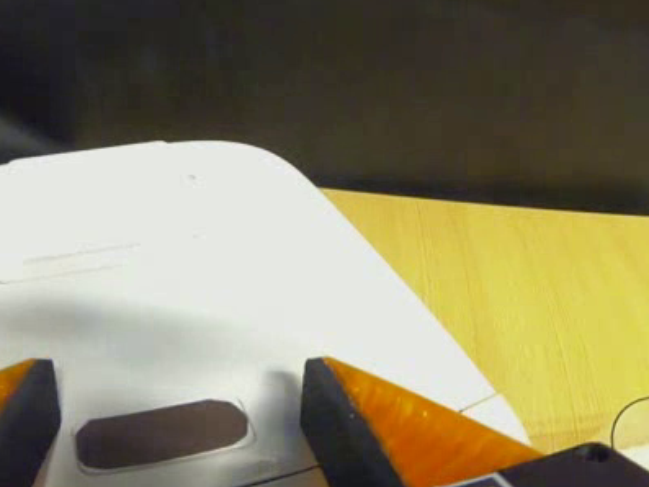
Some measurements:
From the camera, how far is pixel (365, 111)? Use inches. 18.6 in.
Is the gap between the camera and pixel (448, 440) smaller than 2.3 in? No.
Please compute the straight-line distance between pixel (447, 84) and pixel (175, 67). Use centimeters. 24.7 cm.
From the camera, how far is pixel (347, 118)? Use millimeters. 479 mm.
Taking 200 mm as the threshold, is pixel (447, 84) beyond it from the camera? Yes.
